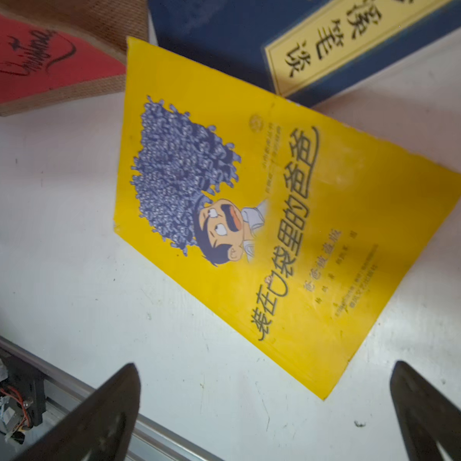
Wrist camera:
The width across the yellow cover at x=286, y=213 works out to 14 cm.
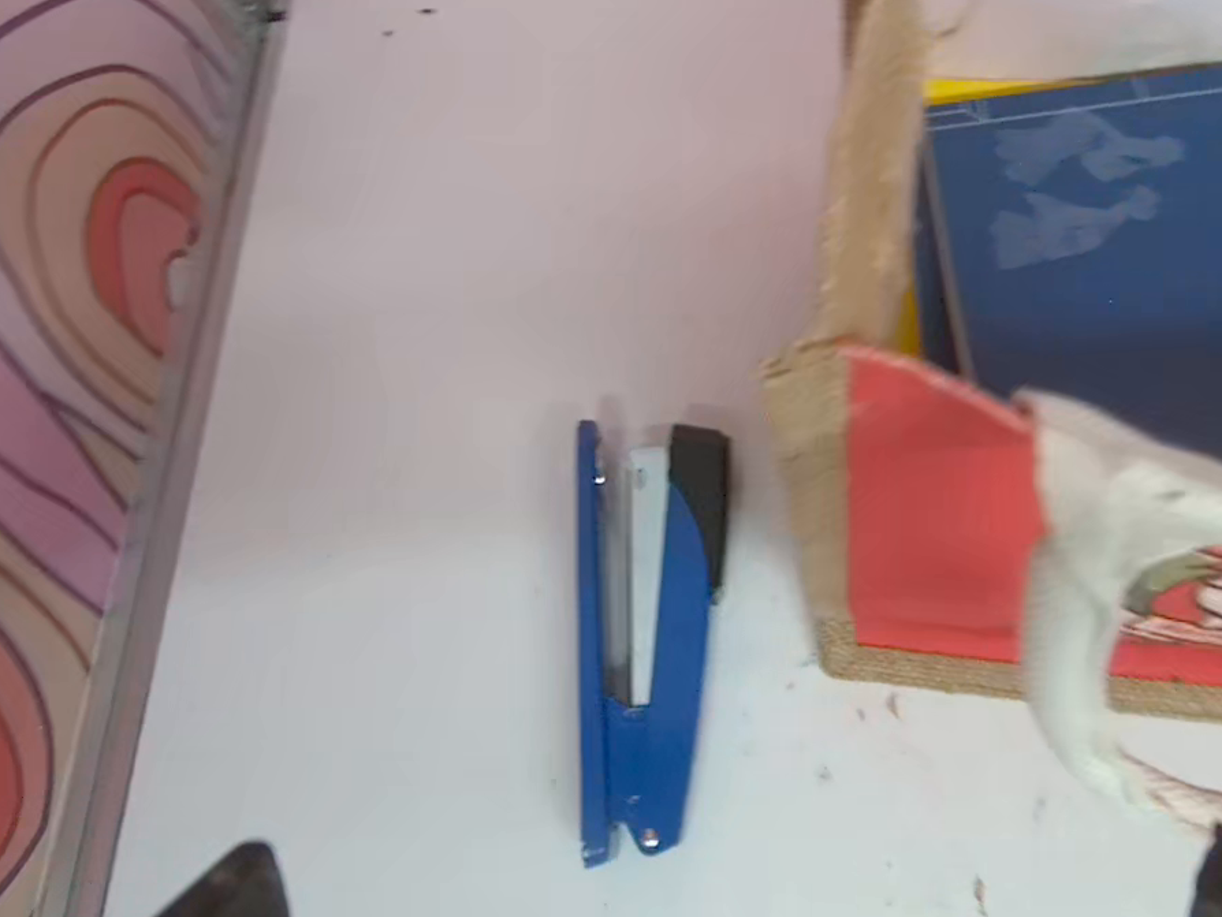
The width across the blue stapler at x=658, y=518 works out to 5 cm.
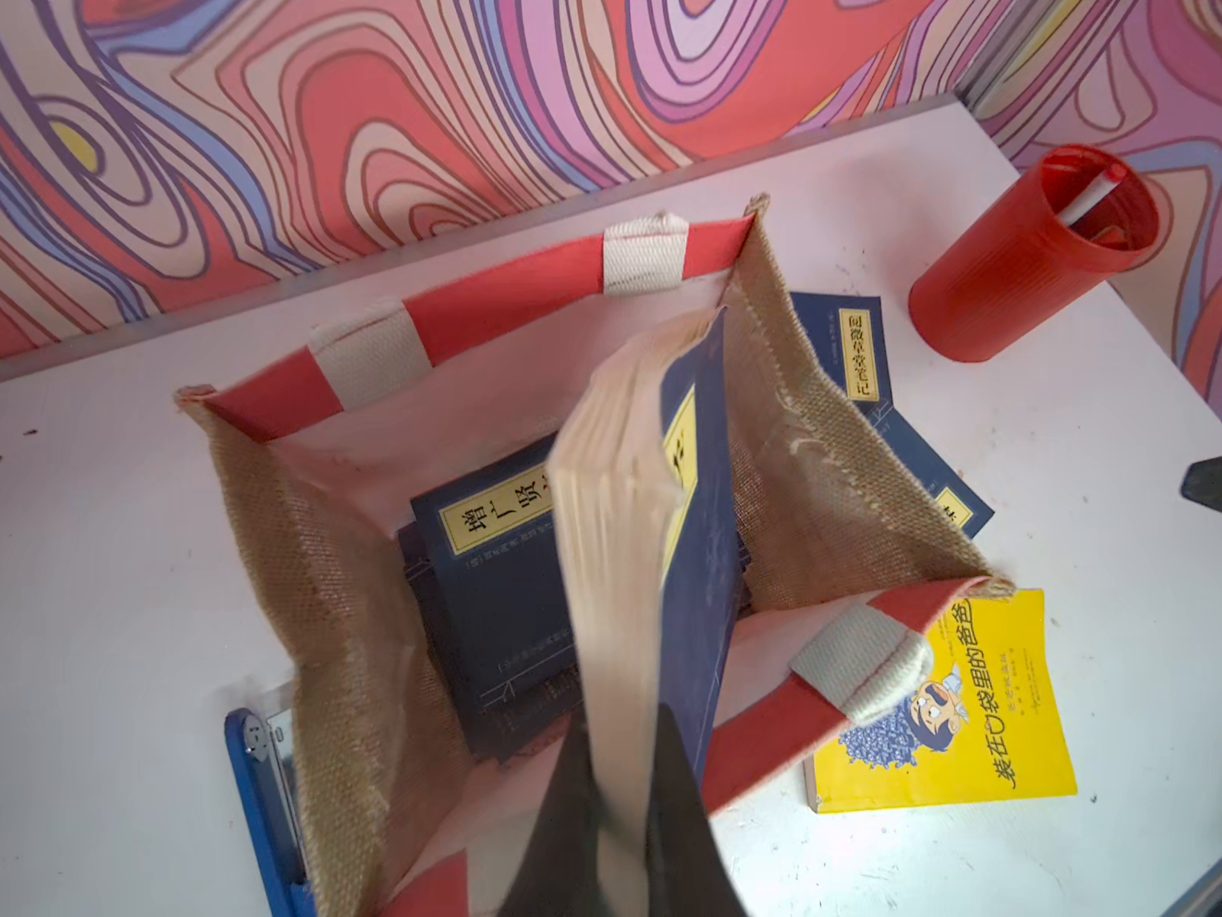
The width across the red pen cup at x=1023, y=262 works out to 10 cm.
